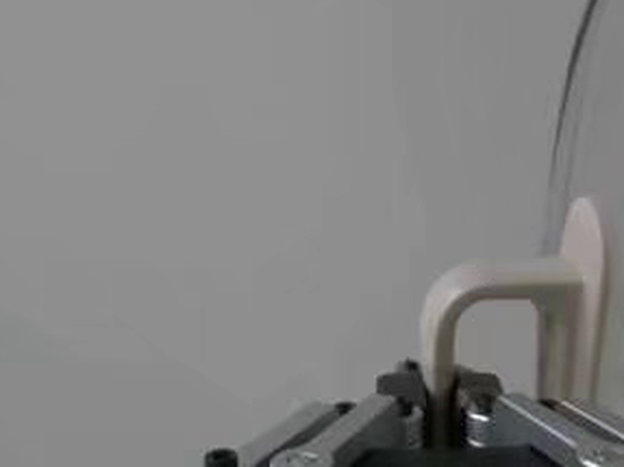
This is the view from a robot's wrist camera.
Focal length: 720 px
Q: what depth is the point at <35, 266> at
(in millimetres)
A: Around 719 mm.
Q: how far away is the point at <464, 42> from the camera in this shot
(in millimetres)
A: Around 540 mm.
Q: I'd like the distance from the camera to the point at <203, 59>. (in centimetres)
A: Around 61.8 cm.
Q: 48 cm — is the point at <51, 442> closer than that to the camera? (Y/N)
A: N.
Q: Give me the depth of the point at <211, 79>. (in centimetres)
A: Around 62.0 cm.
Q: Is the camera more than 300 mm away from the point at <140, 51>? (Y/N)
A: Y.
